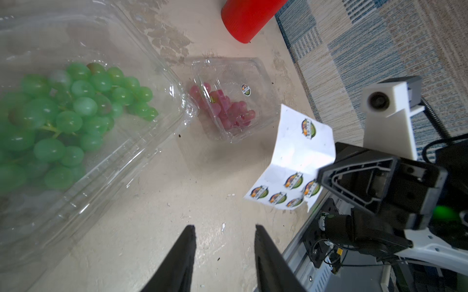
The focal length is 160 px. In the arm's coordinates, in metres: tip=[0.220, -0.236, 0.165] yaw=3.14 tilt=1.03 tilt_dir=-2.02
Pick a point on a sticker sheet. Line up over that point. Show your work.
Sticker sheet: at (286, 186)
Spot straight below the gripper: (226, 233)
Gap right in the picture ≈ 0.097 m
Gap up in the picture ≈ 0.037 m
Picture right, in the arm's axes = (cos(yaw), sin(yaw)) = (cos(3.14), sin(3.14)) = (-1.000, 0.002)
Picture up, in the arm's axes = (-sin(yaw), cos(yaw)) = (-0.002, -1.000)
Move = gap right × picture right + gap up × picture up = 0.097 × (-1.000, 0.002) + 0.037 × (-0.002, -1.000) = (-0.097, -0.037) m
Goal = tip + move = (0.220, -0.236) + (-0.097, -0.037) = (0.123, -0.273) m
Distance to move = √((-0.097)² + (-0.037)²) = 0.104 m
Lined up already (within 0.02 m)? 0.104 ≥ 0.02, so no
